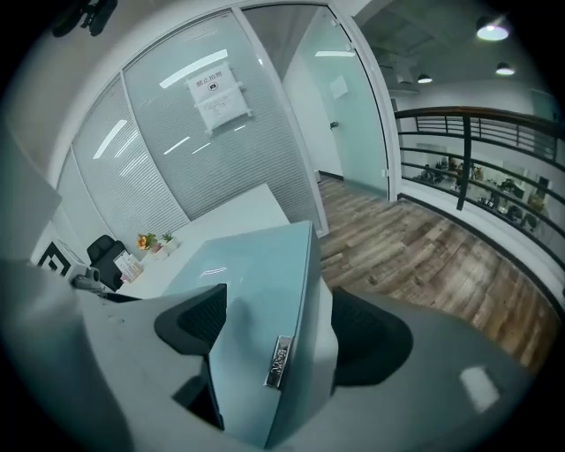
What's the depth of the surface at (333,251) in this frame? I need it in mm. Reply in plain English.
Roughly 1112 mm from the viewpoint.
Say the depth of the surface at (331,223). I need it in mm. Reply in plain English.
1419 mm.
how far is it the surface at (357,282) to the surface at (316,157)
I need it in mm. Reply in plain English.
It comes to 2514 mm.
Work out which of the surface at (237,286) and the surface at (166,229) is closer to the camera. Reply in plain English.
Going with the surface at (237,286).
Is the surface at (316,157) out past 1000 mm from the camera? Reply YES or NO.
YES
